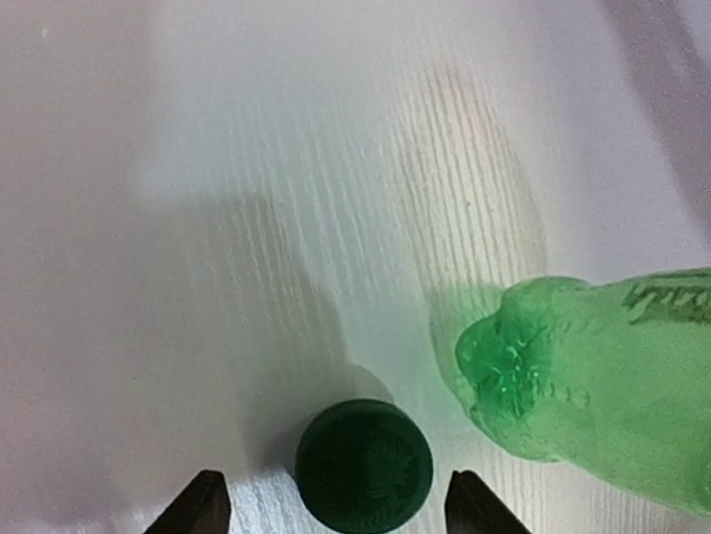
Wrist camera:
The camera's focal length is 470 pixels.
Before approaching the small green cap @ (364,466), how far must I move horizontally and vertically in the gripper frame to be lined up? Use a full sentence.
The alignment correction needed for the small green cap @ (364,466) in the gripper's frame is 0.008 meters right and 0.021 meters down.
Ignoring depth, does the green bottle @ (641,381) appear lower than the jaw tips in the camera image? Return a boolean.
False.
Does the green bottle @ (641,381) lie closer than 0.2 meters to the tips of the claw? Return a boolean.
True
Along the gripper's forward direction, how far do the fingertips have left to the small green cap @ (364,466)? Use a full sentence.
Depth-wise, along the approach, the small green cap @ (364,466) lies in front of the fingers by 0.026 meters.
